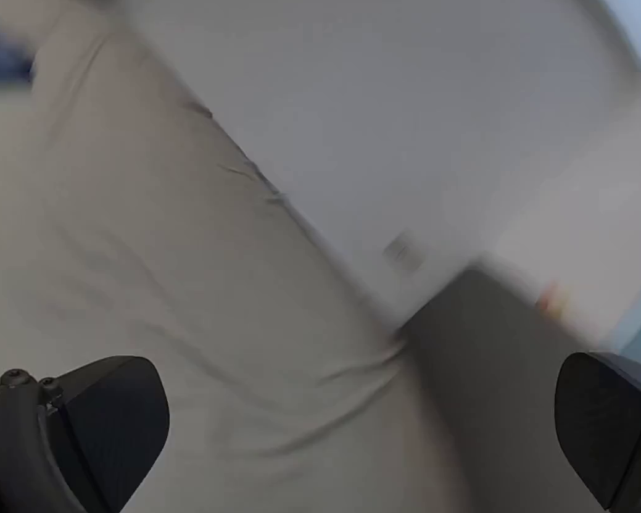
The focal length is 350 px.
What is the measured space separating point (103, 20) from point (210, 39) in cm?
59.6

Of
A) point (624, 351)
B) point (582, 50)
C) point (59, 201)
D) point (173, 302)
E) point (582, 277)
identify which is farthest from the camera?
point (582, 50)

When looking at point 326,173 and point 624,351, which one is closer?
point 624,351

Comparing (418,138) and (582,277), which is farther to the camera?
(418,138)

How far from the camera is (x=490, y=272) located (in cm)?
143.5

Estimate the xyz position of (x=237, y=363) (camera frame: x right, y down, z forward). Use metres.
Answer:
(-0.132, 0.171, 0.537)

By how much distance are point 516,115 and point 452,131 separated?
1.117ft

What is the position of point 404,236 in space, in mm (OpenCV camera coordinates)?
(368, -85, 1511)

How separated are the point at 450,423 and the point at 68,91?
4.086ft

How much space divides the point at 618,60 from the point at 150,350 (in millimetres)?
2341

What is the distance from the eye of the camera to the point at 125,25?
107.8 centimetres

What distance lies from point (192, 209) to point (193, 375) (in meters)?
0.425

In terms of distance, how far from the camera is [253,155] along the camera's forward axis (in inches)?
57.39

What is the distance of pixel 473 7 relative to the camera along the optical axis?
1239mm

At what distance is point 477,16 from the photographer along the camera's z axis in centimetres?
125.1

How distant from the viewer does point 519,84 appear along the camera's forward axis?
131.8 centimetres

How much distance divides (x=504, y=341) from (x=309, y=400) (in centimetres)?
76.6

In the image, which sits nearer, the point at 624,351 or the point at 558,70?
the point at 624,351

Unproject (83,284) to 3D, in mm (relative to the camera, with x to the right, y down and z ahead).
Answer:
(-256, 41, 329)

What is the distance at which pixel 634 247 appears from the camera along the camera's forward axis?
2.848 ft

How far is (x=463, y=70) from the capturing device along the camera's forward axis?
1.322 m

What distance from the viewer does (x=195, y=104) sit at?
1357 millimetres

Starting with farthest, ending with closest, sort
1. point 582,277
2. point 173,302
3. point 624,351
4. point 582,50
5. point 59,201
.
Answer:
1. point 582,50
2. point 582,277
3. point 624,351
4. point 173,302
5. point 59,201
